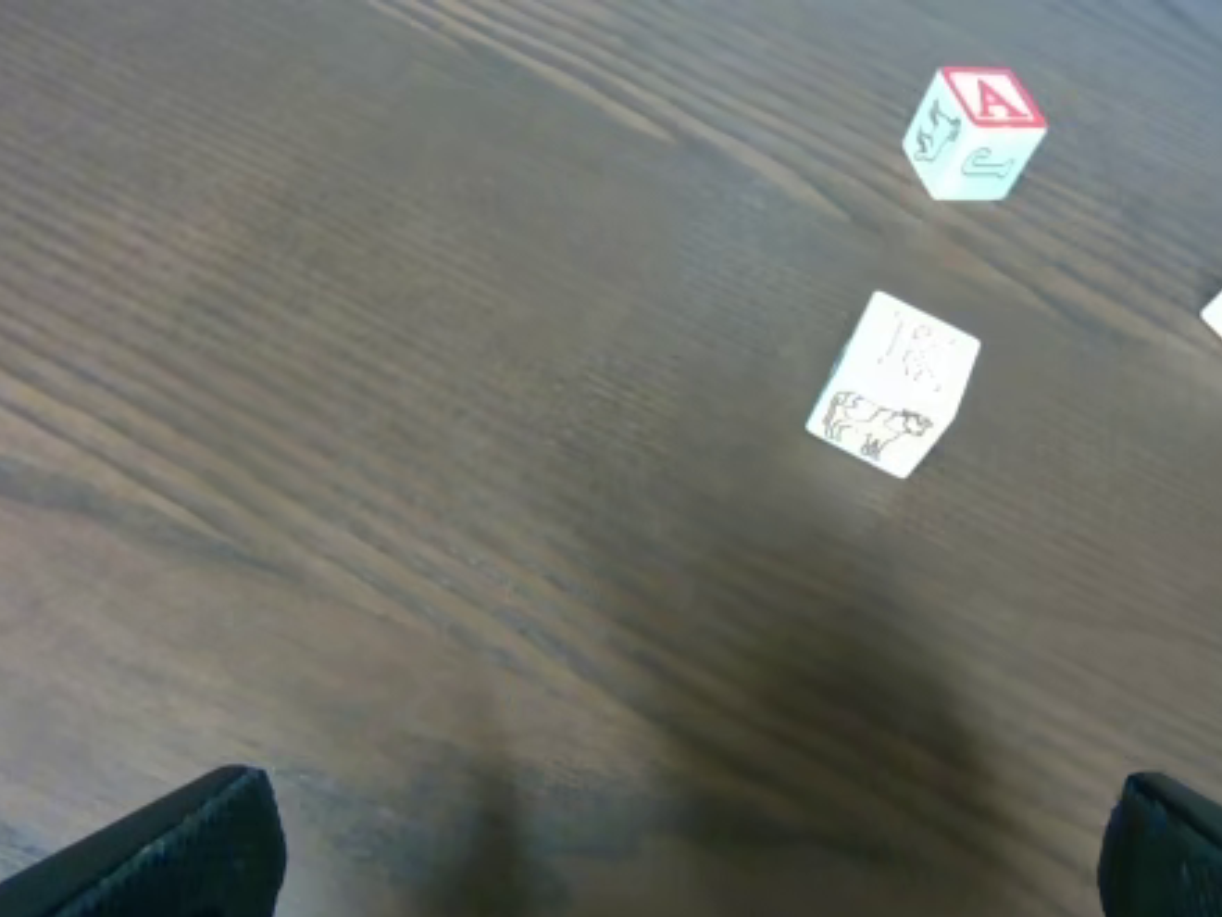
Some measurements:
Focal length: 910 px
the block located at [890, 401] span across: 3.1 cm
distance from camera to the block located at [890, 401]: 21.9 cm
